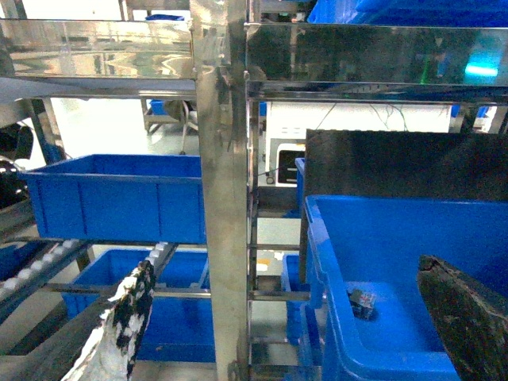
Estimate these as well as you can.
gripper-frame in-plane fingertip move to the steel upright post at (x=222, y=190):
Left: 38 mm; down: 55 mm
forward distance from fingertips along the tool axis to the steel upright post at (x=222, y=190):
146 mm
